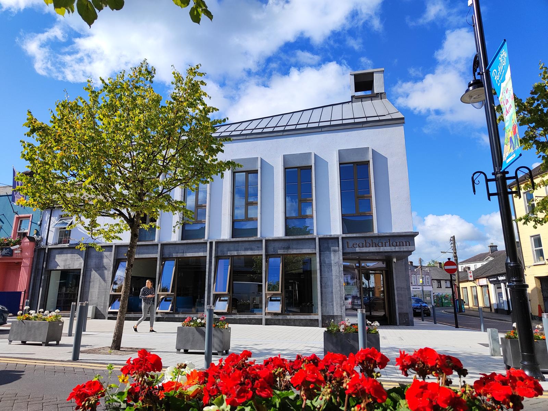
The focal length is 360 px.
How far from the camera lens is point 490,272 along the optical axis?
38.7 m

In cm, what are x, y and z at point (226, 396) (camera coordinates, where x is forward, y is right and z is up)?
(191, -25, -102)

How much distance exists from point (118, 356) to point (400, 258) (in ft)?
44.1

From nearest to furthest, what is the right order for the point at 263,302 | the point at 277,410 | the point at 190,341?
the point at 277,410, the point at 190,341, the point at 263,302

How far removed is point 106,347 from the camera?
9.07 m

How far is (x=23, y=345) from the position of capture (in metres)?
9.39

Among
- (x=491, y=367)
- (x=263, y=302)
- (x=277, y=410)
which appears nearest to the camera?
(x=277, y=410)

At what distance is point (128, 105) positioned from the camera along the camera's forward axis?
9.30 m

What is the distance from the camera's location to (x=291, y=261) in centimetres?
1741

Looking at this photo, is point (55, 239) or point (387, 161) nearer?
point (387, 161)

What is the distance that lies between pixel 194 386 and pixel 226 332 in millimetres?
6204

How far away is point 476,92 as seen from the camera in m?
6.95

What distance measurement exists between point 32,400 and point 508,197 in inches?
311

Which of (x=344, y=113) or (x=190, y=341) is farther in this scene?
(x=344, y=113)

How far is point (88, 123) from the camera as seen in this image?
9.38 metres

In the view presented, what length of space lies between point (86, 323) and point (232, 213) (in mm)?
8139

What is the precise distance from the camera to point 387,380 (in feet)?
19.2

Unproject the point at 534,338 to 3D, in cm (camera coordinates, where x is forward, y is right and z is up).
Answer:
(627, 453, -232)

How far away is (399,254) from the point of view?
16578 mm

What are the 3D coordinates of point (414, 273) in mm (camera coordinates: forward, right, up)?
(73125, 28637, -13744)

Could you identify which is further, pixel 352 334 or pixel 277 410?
pixel 352 334

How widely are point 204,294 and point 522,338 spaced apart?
14.7 m

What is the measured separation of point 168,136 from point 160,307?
11258 mm
